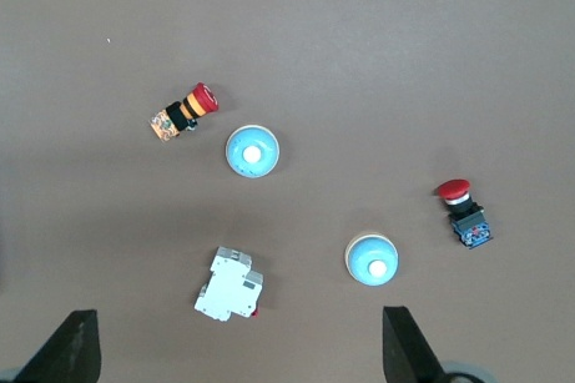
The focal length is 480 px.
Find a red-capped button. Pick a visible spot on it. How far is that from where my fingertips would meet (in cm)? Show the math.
Where the fingertips would meet: pixel (240, 317), depth ≈ 16.4 cm
Red-capped button: pixel (457, 189), depth ≈ 56.5 cm
Ahead = object depth − fingertip depth = 56.5 − 16.4 = 40.1 cm
Right of the fingertips ≈ 22.7 cm
Down from the fingertips ≈ -0.4 cm
Distance = √(ahead² + right² + down²) = √(40.1² + 22.7² + (-0.4)²) = 46.1 cm
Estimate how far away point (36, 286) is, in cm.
61.4
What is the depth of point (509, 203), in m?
0.592
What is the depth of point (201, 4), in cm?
56.8
